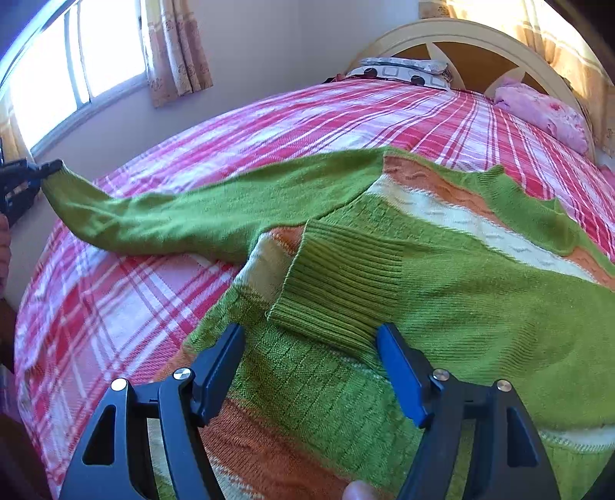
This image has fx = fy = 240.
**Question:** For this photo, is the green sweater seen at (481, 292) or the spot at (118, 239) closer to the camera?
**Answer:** the green sweater seen at (481, 292)

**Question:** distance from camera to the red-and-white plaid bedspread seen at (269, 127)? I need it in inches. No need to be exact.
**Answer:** 15 inches

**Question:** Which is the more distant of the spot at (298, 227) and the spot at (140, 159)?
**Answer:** the spot at (140, 159)

